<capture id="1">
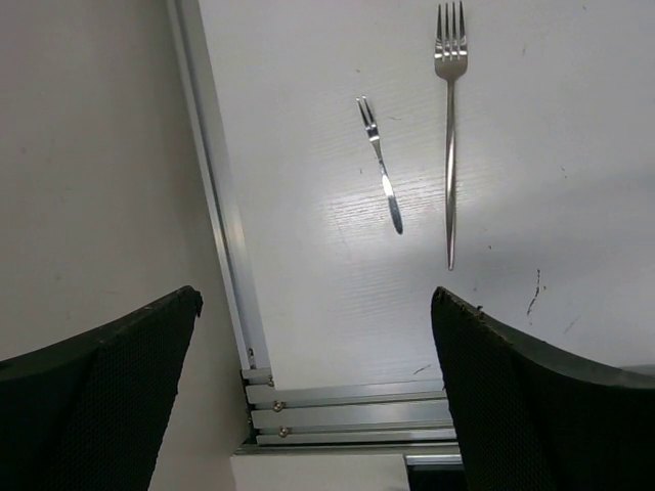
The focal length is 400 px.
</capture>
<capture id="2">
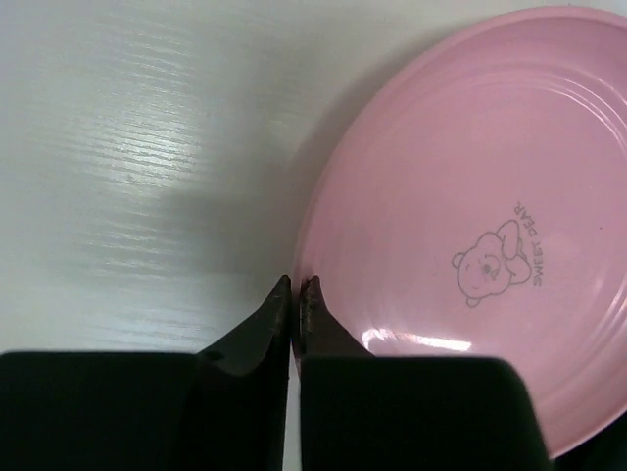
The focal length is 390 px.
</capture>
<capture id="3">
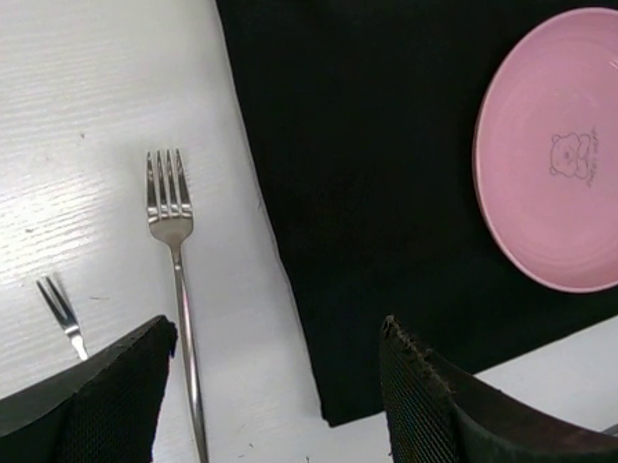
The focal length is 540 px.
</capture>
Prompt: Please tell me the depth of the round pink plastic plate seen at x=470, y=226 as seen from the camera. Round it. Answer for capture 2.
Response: about 16 cm

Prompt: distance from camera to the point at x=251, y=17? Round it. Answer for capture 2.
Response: about 12 cm

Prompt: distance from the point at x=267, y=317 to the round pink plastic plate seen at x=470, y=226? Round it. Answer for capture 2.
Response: about 10 cm

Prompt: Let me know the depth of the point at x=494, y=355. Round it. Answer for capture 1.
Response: about 9 cm

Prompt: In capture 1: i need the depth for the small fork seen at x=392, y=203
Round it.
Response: about 37 cm

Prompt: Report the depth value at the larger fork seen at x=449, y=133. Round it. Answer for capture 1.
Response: about 35 cm

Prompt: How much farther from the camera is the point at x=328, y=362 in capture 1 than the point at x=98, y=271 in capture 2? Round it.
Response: 27 cm

